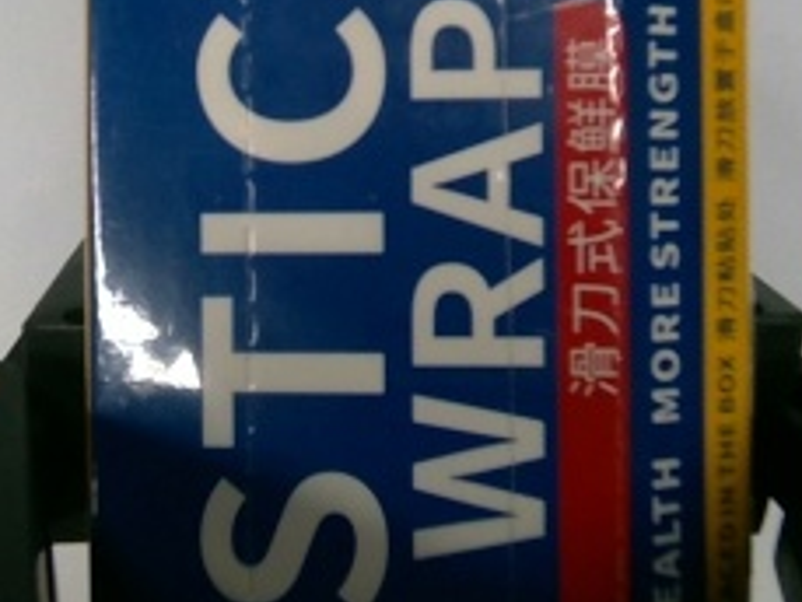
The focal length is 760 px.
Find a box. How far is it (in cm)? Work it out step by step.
Location: (422, 250)
Edge pixels: (92, 189), (744, 189)
Apparent size = 744 - 92 = 652 px
True size ≈ 4.6 cm
Depth = focal length × true size / apparent size = 760 × 4.6 / 652 = 5.4 cm
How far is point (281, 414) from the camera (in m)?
0.053
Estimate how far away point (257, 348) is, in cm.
5.3
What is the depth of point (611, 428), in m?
0.052
